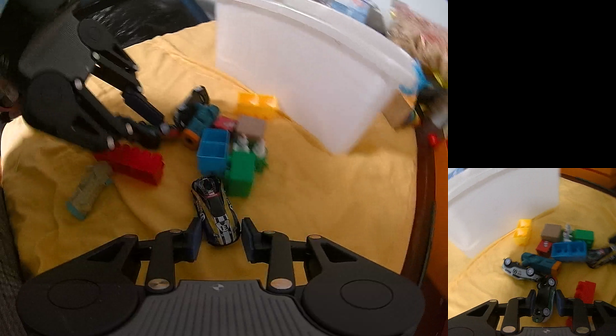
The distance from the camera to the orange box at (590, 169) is 316 mm.
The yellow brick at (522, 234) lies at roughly 210 mm from the camera.
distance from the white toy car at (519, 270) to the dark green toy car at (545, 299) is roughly 57 mm
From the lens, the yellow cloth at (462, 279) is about 199 mm away.
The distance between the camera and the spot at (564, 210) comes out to 253 mm.
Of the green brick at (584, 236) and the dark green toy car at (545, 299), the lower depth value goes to the dark green toy car.
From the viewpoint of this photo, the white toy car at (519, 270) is 167 mm away.
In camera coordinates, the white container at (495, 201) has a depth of 176 mm.
